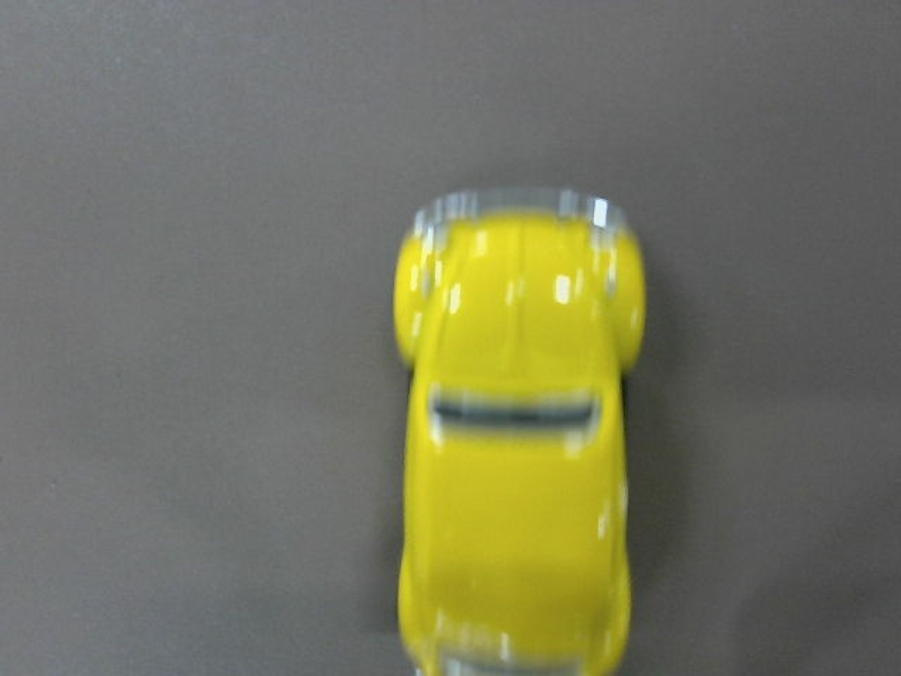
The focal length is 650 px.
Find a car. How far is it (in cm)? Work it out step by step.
Location: (514, 451)
Edge pixels: (406, 433), (624, 433)
Span in the image = 624 − 406 = 218 px
Real span ≈ 4.0 cm
Depth = focal length × real span ÷ span in the image = 650 × 4.0 ÷ 218 = 11.9 cm
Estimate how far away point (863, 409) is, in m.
0.142
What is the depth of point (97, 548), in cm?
16.5
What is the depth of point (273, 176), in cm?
14.9
